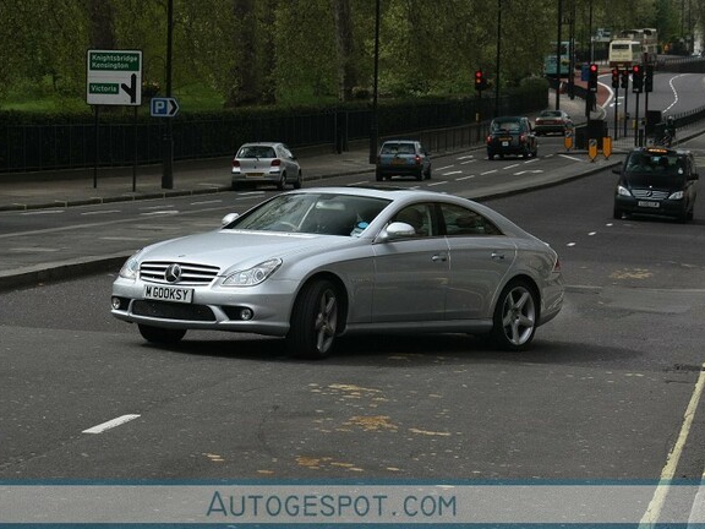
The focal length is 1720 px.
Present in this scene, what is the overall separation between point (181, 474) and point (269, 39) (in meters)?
71.3

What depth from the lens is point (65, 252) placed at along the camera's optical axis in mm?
24227

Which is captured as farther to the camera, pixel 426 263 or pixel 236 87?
pixel 236 87

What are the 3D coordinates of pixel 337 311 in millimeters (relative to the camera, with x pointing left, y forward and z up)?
(120, 13524, -370)

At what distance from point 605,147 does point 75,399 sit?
219 ft

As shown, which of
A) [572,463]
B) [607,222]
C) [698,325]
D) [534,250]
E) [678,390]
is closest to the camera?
[572,463]

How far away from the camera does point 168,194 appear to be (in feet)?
162

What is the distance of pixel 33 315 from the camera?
15873 millimetres

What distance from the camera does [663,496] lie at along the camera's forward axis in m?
8.49

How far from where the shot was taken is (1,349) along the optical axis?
13029 mm

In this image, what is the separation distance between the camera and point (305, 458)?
902cm

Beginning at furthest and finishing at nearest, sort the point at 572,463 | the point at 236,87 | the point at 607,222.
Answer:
the point at 236,87 > the point at 607,222 > the point at 572,463

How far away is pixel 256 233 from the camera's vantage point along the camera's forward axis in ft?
46.6

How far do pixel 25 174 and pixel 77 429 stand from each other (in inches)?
1702

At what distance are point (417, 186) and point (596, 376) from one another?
4145cm

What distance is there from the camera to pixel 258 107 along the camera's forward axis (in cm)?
7032

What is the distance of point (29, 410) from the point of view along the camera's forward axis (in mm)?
10168

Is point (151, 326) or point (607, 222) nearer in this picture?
point (151, 326)

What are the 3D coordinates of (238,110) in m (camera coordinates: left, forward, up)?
(4.45, 66.88, 5.97)

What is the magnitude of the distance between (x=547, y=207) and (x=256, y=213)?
30.1 metres

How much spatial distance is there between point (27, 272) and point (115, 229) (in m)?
11.8

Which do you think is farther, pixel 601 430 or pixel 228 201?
pixel 228 201

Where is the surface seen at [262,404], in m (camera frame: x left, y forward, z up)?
(0.57, 10.81, -0.88)
